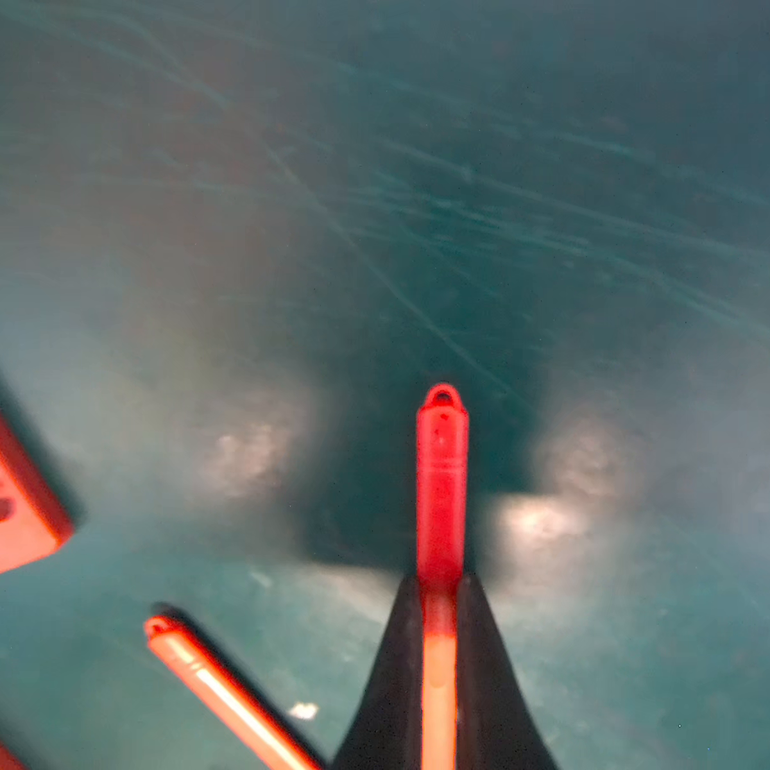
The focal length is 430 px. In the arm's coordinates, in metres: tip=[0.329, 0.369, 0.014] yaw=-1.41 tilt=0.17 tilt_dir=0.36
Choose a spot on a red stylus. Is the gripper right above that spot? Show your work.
Red stylus: at (441, 467)
Spot straight below the gripper: (434, 607)
Error right in the image ~ 0.001 m
Error up in the image ~ 0.035 m
Image right, in the arm's axes = (cos(yaw), sin(yaw)) = (cos(-1.41), sin(-1.41)) = (0.160, -0.987)
Image up, in the arm's axes = (-sin(yaw), cos(yaw)) = (0.987, 0.160)
Move = error right * image right + error up * image up = 0.001 * (0.160, -0.987) + 0.035 * (0.987, 0.160) = (0.035, 0.005) m
New position = tip + move = (0.329, 0.369) + (0.035, 0.005) = (0.364, 0.374) m
Distance to move = sqrt(0.035**2 + 0.005**2) = 0.035 m
Lined up (within 0.02 m)? 0.035 >= 0.02, so no
